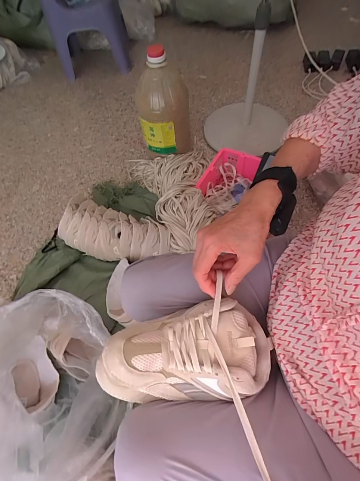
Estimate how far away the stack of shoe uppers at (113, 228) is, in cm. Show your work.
Opposite edges: (62, 214), (168, 252)
Actual size: about 38.4 cm
Size in the image = sqrt((168 - 62)^2 + (252 - 214)^2) = 113 px
Focal length: about 260 px
Depth = focal length * actual size / size in the image = 260 * 38.4 / 113 = 88.4 cm
